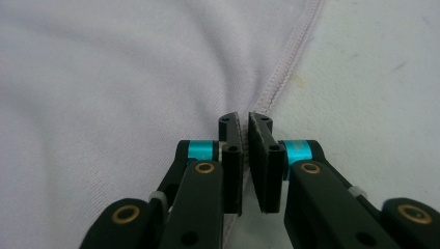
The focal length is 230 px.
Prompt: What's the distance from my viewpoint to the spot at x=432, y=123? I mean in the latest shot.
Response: 10.6 centimetres

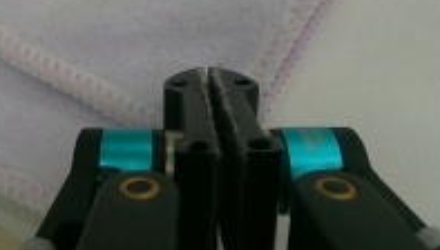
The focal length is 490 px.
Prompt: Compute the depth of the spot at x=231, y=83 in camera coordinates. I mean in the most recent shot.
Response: 9.6 centimetres

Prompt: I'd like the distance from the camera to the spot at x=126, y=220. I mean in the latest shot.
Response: 6.3 centimetres

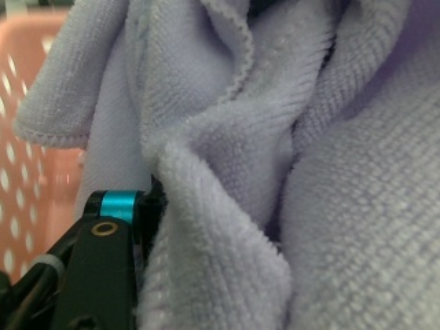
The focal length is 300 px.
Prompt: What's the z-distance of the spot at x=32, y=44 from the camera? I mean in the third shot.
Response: 15.7 centimetres

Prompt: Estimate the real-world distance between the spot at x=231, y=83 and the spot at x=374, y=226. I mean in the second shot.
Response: 4.1 centimetres

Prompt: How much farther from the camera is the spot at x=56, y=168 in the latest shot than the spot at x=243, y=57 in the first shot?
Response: 5.1 centimetres

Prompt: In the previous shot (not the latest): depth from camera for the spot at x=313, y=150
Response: 8.2 centimetres

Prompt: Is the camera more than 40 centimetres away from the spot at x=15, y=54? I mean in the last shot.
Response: no

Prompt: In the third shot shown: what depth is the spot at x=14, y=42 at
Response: 14.6 centimetres

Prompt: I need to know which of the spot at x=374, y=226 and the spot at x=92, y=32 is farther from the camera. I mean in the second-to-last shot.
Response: the spot at x=92, y=32

